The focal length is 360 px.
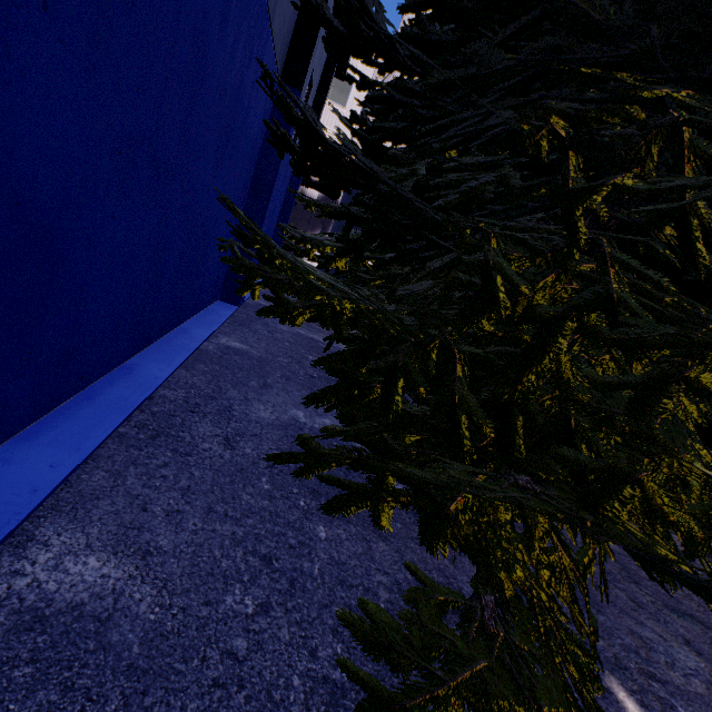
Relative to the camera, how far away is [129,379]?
12.8 ft

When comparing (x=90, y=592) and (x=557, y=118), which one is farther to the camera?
(x=557, y=118)

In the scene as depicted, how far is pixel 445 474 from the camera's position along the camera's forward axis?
5.07ft

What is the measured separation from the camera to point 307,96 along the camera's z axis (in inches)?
557

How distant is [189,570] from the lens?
220 cm

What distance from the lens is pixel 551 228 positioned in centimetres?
292

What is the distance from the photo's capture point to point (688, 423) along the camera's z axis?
241 centimetres

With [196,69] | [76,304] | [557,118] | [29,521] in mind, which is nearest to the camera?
[29,521]

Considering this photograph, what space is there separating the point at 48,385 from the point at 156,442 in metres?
0.92

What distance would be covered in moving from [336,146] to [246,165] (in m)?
5.73

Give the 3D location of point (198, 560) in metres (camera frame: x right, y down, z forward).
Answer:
(-1.01, 1.31, 2.28)

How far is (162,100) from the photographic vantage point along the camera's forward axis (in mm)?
3160

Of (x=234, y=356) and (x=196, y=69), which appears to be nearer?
(x=196, y=69)

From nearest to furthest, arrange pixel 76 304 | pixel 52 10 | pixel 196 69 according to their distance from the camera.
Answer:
pixel 52 10, pixel 76 304, pixel 196 69

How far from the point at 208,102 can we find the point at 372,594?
17.4 feet

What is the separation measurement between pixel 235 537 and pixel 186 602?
0.54 metres

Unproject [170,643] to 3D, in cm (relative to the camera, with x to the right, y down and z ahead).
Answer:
(-94, 146, 181)

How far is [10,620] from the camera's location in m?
1.66

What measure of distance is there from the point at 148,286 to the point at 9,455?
2297mm

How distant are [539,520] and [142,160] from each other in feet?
14.5

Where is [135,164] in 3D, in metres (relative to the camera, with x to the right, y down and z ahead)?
(-1.89, -1.64, 3.04)

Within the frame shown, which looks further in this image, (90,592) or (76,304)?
(76,304)

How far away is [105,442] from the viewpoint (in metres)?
2.96
